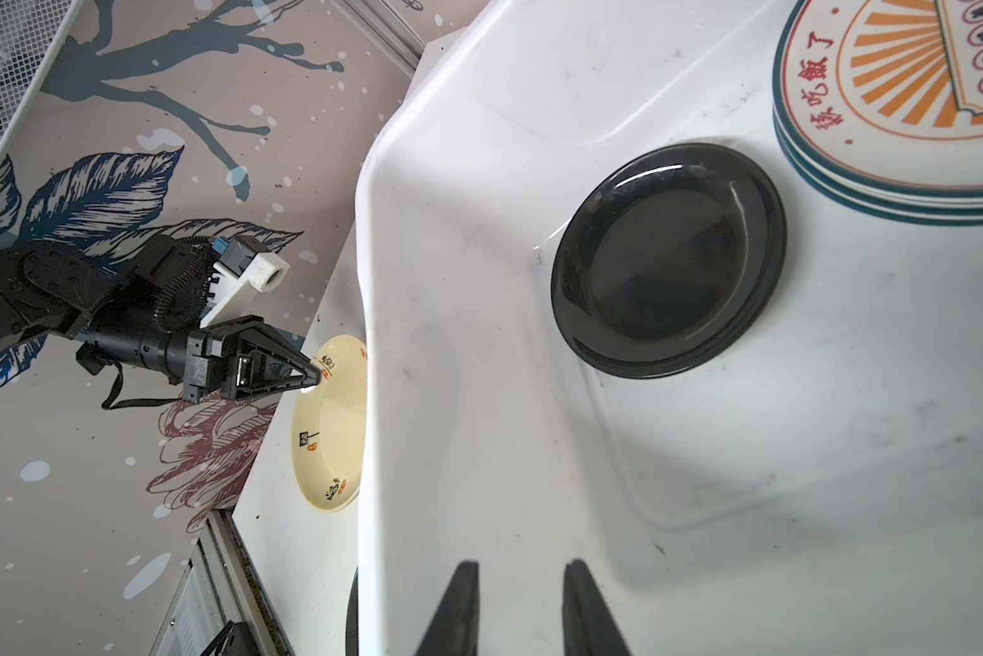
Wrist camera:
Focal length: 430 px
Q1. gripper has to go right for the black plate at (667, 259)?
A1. Yes.

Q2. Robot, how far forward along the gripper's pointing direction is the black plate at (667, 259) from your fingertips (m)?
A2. Approximately 0.204 m.

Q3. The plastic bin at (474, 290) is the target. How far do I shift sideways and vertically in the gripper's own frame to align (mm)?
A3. Left by 29 mm; down by 23 mm.

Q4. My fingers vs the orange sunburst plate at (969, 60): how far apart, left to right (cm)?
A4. Right by 20.7 cm.

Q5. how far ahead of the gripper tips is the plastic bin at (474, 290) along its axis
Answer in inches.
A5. Approximately 8.8 in.

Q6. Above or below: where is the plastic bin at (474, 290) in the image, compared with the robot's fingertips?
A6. Above.

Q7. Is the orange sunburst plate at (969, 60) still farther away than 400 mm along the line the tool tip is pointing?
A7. No.

